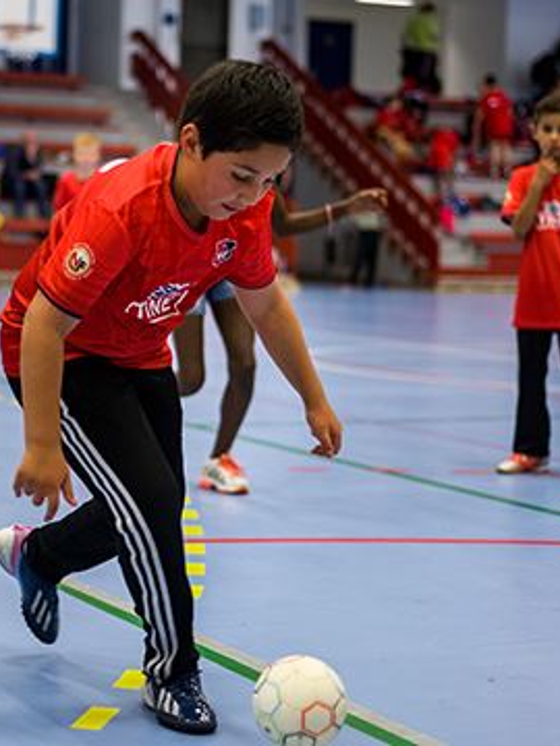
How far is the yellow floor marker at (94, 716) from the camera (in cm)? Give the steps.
Edge pixels: (69, 727), (119, 709)
Real size across the line of sight ~ 11.9 cm
Apparent size = sqrt((119 - 69)**2 + (727 - 709)**2) = 53 px
Focal length ~ 1730 px
Distance = focal length * real size / apparent size = 1730 * 11.9 / 53 = 388.4 cm
